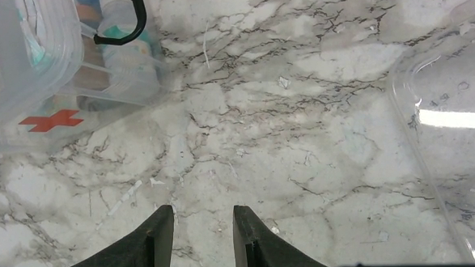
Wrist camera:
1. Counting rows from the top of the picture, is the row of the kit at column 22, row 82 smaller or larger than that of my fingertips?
The row number is smaller for the kit at column 22, row 82.
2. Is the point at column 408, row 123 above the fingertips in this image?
Yes.
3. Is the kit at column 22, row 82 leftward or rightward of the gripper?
From what I can see, left.
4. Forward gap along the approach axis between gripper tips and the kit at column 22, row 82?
It's 10.5 centimetres.
